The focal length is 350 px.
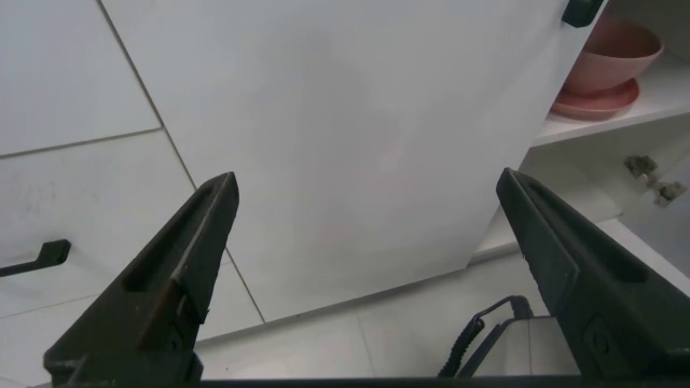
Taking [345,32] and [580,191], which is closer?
[345,32]

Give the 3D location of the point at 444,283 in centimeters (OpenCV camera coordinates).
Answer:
(22.4, 18.3, 76.9)

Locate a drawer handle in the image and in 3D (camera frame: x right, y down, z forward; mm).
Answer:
(55,253), at (-267, 50, 325)

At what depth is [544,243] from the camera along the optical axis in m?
0.099

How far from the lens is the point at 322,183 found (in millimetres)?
373

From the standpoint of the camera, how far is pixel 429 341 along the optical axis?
0.696 meters

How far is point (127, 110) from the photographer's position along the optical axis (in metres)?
0.252

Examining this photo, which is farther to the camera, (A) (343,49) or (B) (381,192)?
(B) (381,192)

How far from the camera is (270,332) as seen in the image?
70.0 centimetres

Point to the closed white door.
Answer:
(345, 140)

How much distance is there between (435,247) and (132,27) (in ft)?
1.604

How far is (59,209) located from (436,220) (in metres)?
0.431

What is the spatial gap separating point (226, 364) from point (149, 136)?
0.536 metres

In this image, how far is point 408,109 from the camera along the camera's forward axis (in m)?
0.327

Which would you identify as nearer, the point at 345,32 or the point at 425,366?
the point at 345,32

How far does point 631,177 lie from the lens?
690 mm

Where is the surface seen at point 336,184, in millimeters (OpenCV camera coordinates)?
(-6, -16, 379)

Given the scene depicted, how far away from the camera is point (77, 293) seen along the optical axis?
1.323 ft

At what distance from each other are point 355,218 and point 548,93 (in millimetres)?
254
